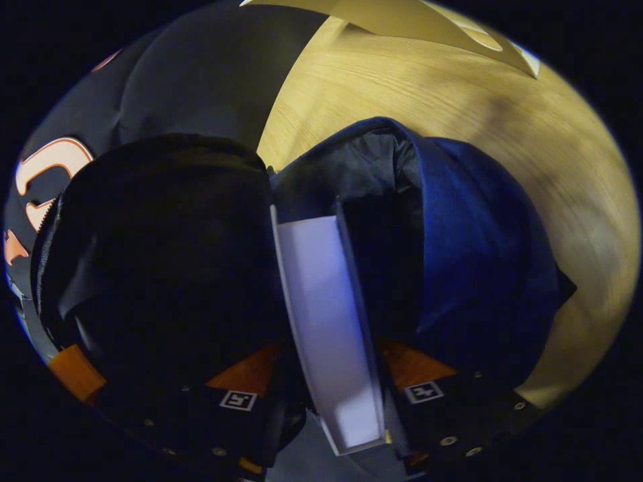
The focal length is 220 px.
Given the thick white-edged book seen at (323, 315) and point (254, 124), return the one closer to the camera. Looks like the thick white-edged book seen at (323, 315).
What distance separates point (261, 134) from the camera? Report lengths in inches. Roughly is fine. Somewhere near 18 in.
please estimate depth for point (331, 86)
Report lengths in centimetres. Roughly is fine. About 22 cm from the camera.
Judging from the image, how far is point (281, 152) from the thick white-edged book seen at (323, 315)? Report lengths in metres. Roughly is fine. It's about 0.35 m.
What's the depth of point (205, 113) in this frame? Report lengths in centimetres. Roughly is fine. Estimated at 31 cm.
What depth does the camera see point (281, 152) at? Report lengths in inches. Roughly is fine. Somewhere near 14 in.
